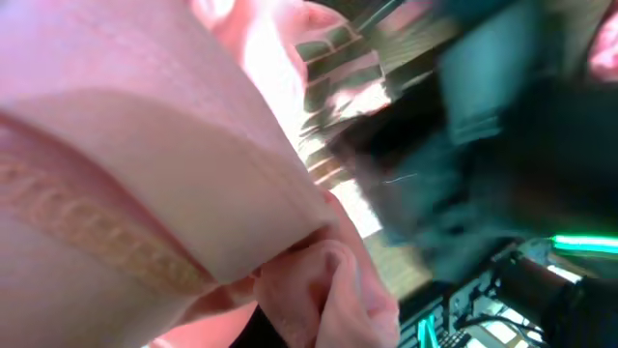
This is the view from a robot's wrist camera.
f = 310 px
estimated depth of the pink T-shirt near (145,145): 0.070m.
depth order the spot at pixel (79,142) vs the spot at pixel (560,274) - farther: The spot at pixel (560,274).
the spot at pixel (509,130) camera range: 0.101m.
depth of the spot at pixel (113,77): 0.068m.
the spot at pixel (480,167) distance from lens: 0.108m.
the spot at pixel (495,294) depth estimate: 0.384m.
